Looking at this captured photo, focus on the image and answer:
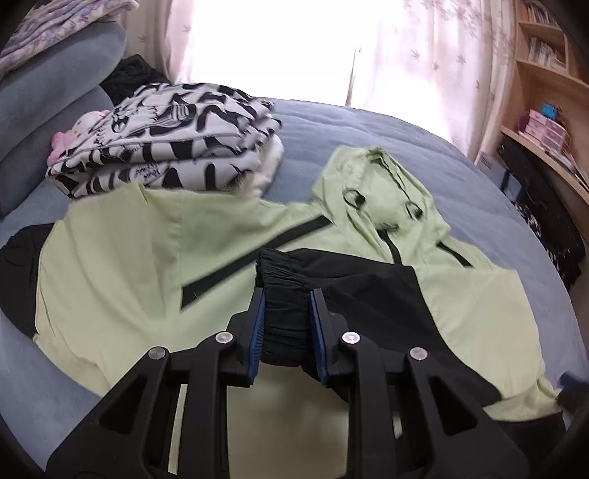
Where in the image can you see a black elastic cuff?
(284,276)

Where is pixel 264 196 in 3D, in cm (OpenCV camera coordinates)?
(-3.6, -6.4, 34.6)

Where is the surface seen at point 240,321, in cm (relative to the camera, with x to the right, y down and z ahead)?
(-2.0, 3.4, 8.9)

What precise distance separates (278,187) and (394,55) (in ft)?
4.651

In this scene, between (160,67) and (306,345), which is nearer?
(306,345)

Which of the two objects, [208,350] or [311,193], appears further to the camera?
[311,193]

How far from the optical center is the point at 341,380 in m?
0.065

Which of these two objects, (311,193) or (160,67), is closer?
(311,193)

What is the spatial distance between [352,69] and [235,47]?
2.524ft

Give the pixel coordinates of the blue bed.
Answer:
[368,129]

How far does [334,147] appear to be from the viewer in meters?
0.492

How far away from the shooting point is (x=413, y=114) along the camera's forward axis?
1198 millimetres

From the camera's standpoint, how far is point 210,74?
1.209 m

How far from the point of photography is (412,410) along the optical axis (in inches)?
1.88

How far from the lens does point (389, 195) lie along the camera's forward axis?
36.4cm

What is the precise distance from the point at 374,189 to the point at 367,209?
2.35 inches

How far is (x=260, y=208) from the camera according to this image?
11.04 inches

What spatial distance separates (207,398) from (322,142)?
1.765ft

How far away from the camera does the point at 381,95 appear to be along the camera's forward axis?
119.3 cm
